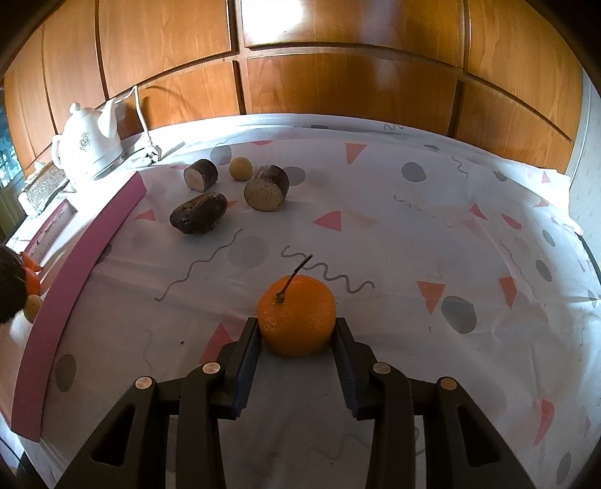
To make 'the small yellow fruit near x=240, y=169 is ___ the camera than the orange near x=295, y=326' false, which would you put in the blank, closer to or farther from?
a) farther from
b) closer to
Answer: b
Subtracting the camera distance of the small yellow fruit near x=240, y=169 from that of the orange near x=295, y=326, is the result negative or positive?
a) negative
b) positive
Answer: a
